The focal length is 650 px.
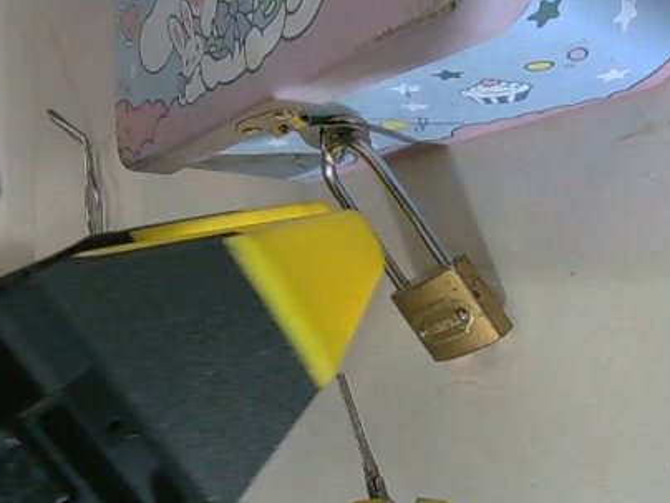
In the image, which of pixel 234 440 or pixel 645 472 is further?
pixel 645 472

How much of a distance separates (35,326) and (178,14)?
4.51 inches

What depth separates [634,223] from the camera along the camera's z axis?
0.16 metres

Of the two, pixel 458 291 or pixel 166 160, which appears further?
pixel 166 160

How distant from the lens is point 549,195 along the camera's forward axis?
0.18 m

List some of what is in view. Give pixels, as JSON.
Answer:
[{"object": "small thin silver key", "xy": [362, 444]}]

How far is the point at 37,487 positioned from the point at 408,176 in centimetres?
14.6

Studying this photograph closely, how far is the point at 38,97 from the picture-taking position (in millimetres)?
662

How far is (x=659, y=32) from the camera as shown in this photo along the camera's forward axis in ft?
0.45

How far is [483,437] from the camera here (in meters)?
0.19

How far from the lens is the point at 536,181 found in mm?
180

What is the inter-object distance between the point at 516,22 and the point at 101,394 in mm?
103

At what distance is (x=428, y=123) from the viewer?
0.18 m

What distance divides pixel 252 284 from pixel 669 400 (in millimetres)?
102

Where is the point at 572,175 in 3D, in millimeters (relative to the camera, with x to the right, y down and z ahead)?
(63, -20, 171)

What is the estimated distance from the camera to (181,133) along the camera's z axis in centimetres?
19.5

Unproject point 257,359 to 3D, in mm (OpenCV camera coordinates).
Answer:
(-15, 21, 126)

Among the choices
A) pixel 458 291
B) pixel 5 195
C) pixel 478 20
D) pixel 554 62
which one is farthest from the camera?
pixel 5 195
